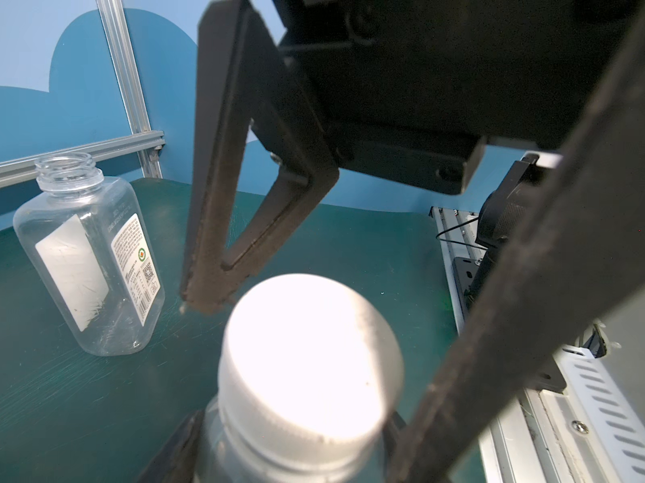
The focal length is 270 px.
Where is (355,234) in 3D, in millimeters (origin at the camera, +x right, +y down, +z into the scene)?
(52, -7, 456)

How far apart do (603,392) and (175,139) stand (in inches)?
30.98

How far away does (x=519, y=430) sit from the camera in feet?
0.701

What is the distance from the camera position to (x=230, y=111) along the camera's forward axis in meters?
0.070

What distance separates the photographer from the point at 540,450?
203 mm

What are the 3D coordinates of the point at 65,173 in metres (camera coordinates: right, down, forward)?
(-0.181, -0.045, 0.178)

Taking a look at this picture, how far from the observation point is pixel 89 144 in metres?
0.525

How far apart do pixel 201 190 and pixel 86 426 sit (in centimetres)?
22.3

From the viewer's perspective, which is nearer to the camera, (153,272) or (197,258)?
(197,258)

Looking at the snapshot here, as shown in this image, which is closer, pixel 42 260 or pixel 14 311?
pixel 42 260

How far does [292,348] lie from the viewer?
0.204 ft

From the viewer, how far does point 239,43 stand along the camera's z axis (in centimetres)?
6.5

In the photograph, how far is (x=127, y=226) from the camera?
0.672 ft

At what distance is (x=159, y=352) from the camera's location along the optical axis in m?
0.233

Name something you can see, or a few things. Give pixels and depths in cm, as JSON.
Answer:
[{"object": "wider flat-sided bottle", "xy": [88, 259], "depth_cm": 18.0}, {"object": "white cap", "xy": [311, 359], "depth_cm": 6.1}]

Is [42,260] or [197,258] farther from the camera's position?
[42,260]

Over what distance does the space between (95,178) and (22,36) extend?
47.3 centimetres

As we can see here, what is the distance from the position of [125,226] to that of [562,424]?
1.231ft
